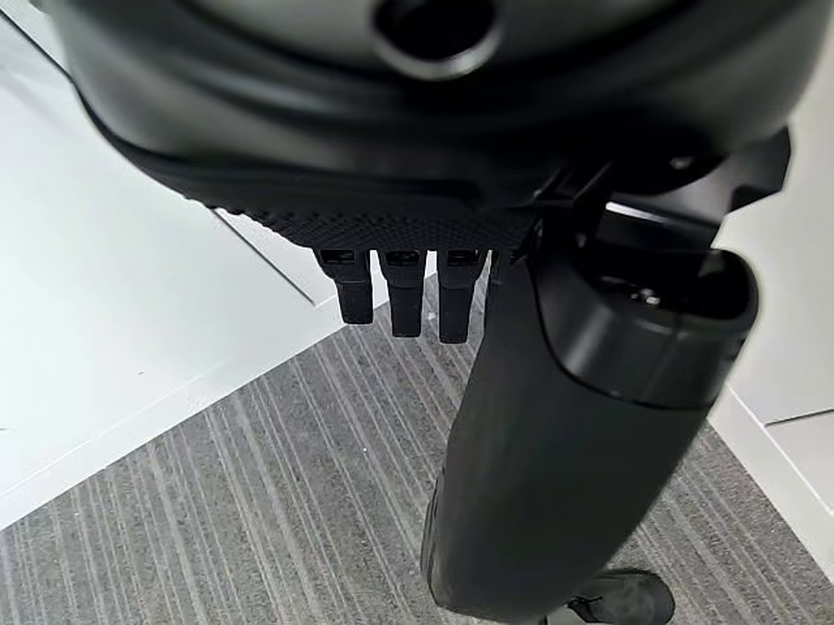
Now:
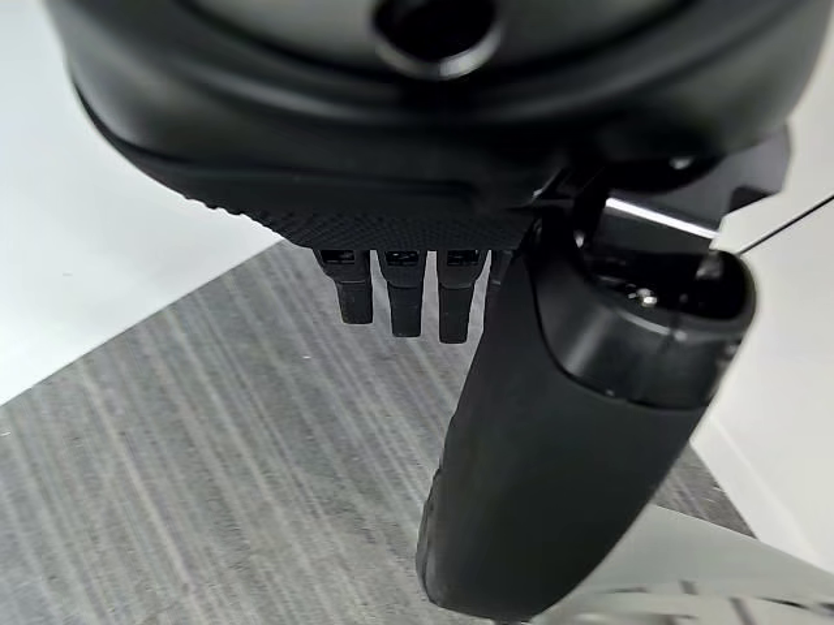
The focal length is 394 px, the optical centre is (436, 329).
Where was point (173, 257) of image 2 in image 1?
[244, 345]
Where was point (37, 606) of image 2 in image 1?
out of view
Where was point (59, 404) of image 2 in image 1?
[127, 487]
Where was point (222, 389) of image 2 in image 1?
[278, 481]
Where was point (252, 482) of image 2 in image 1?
[300, 590]
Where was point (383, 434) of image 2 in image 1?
hidden
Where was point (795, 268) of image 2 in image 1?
out of view
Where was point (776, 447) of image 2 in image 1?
out of view
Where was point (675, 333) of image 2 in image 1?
on the gripper
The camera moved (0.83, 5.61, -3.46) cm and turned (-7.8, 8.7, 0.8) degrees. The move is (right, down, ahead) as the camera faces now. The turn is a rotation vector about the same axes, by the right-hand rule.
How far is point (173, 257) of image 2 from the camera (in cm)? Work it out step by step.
In image 1: (244, 345)
Lens distortion: small
With the camera's turn undone = (244, 345) rotated by (7.8, -8.7, -0.8) degrees = (162, 294)
Shift in y = 294 − 257 = 37 px
Pixels from centre = 294 − 329 = -35 px
Depth = (focal length × move down − pixels from centre × move ahead) ÷ shift = (394 × 5.61 − (-35) × (-3.46)) ÷ 37 = (2210.34 − 121.1) ÷ 37 = 2089.24 ÷ 37 = 56.5 cm
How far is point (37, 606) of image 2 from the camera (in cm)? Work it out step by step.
In image 1: out of view, so can't triangulate
Depth by eye ≈ 52.8 cm
